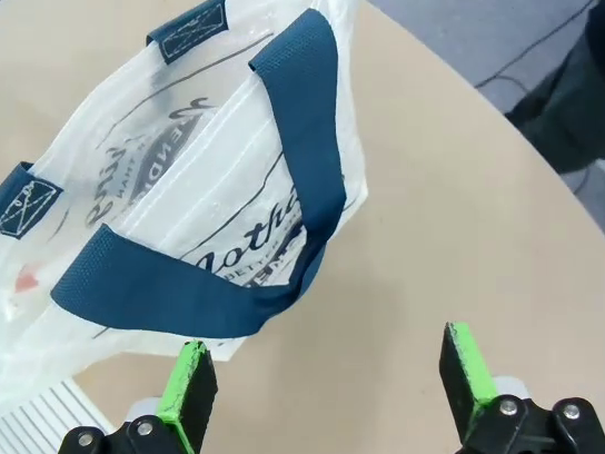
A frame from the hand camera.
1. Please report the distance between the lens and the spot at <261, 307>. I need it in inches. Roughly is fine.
10 in
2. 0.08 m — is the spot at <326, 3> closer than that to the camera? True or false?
False
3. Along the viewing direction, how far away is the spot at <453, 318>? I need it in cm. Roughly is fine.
41 cm
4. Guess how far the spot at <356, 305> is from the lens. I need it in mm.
413 mm
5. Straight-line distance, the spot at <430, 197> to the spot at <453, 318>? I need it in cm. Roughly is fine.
14 cm
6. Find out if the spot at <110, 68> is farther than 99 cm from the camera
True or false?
False
